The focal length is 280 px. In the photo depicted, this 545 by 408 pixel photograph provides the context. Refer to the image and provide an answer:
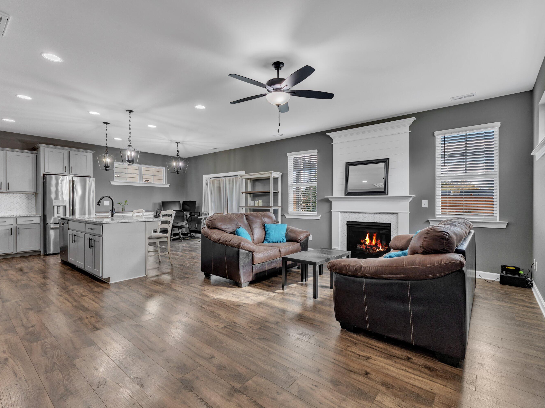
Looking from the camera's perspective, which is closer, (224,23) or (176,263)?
(224,23)

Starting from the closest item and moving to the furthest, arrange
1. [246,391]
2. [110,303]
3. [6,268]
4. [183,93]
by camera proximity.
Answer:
[246,391]
[110,303]
[183,93]
[6,268]

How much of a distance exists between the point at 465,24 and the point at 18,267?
23.2ft

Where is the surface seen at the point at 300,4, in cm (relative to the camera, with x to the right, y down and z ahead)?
(22, -158, 221)

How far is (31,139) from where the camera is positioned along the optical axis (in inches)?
249

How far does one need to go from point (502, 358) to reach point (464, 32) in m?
2.75

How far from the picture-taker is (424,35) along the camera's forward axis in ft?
8.58

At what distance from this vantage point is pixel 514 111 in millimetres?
4007

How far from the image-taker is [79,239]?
439 centimetres

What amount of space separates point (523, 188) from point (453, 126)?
51.5 inches

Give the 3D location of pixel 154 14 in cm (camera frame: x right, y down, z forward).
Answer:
(-98, -158, 231)

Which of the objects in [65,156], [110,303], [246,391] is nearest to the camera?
[246,391]

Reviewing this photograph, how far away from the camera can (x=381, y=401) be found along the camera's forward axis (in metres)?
1.56

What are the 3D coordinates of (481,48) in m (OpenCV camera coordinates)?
(2.12, -1.58, 2.85)

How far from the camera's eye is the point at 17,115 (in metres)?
4.86

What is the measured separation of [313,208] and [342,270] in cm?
405

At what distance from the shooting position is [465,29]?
253cm

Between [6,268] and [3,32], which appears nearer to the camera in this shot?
[3,32]

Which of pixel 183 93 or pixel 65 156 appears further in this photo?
pixel 65 156

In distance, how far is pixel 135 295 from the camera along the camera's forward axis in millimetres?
3334

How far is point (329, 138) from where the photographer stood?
600 centimetres

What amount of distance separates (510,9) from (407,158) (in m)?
2.76

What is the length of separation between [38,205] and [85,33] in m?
5.25
